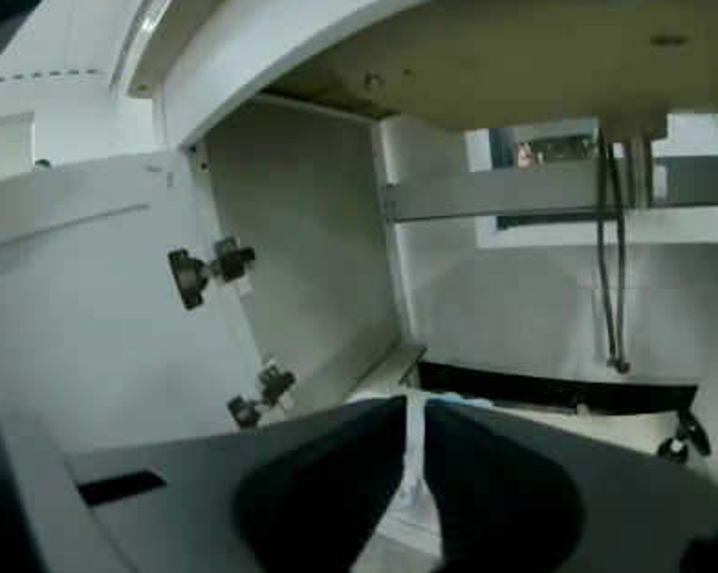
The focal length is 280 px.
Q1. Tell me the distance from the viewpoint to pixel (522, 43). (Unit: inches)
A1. 4.5 inches

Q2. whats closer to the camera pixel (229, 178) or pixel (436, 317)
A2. pixel (229, 178)

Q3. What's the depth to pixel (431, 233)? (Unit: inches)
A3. 23.6 inches

